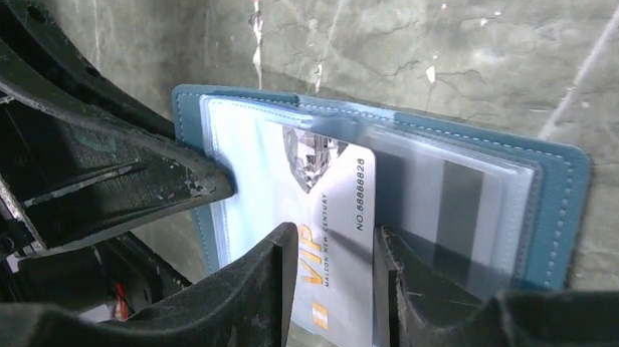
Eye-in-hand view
Question: If the teal-blue folding card holder at (553, 203) slid sideways at a constant speed, which way, right or left, would get it out of the photo later?
A) left
B) right
Answer: A)

Question: Does hugging the left side of the frame give more or less clearance from the teal-blue folding card holder at (553, 203) than hugging the right side?
A) more
B) less
Answer: A)

